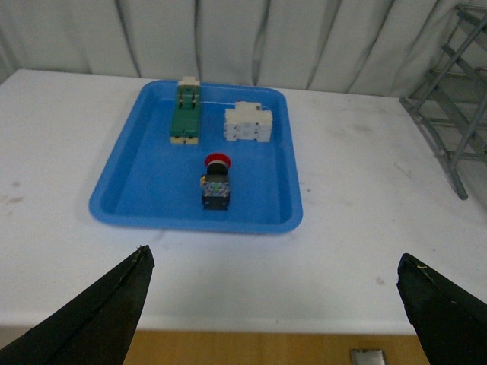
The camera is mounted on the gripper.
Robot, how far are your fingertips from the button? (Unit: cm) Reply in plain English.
30.2 cm.
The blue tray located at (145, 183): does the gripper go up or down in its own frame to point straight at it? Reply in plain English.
You'd move down.
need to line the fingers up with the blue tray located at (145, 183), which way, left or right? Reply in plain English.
My answer: left.
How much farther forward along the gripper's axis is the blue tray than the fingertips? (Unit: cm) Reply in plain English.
Still 30.0 cm.
